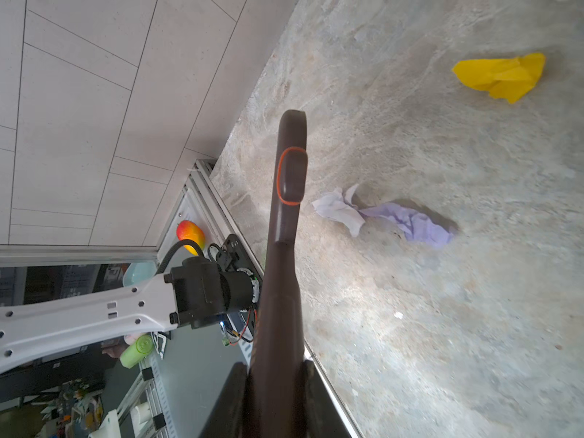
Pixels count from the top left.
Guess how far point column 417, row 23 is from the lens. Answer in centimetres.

30.3 centimeters

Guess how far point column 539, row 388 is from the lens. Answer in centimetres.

21.6 centimeters

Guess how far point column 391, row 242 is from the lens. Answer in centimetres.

29.7 centimeters

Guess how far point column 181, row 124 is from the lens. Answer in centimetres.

51.4 centimeters

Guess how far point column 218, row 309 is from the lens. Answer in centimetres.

31.4 centimeters

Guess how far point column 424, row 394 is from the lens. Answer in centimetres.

26.1 centimeters

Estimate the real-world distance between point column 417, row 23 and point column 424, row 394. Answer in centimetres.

37.6 centimeters

